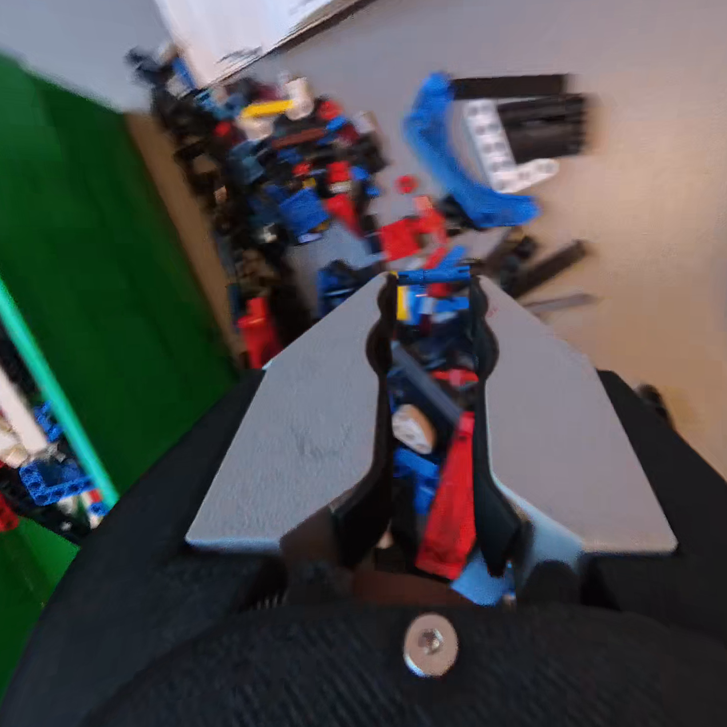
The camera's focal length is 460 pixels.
Q1. the depth at point (549, 482) (metres)? Roughly is fine. Leave out the unit.
A1. 0.07

Q2. Which is farther out, point (343, 531) or point (443, 181)?
A2. point (443, 181)

Q3. Give me the range from the camera to point (239, 434). (Unit: metres) Roughly is fine. Leave out the unit.
A3. 0.09

Q4. Next: depth of point (113, 31) minus depth of point (342, 319). (Unit: metres) Roughly is fine. Leave out the unit.
A4. 0.10

Q5. distance from camera to point (661, 377) (metres)? Roughly is fine. Leave out the unit.
A5. 0.19

Q6. Judging from the image, how far is point (113, 31) from point (549, 482) (metres)? Roughly is fine. Leave out the unit.
A6. 0.26

